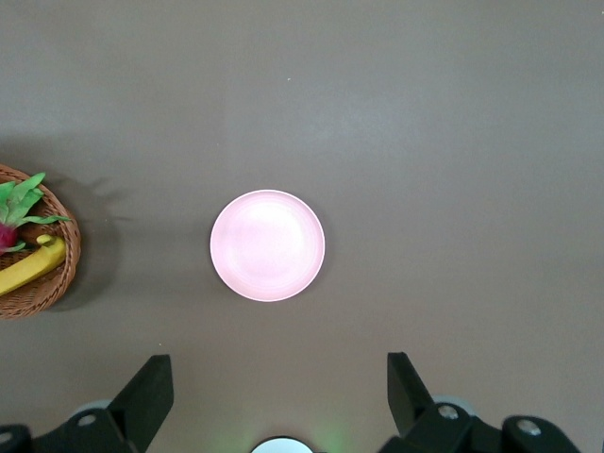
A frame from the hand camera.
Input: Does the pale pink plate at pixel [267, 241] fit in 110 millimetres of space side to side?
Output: no
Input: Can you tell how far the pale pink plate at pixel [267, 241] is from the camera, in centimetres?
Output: 64.6 centimetres
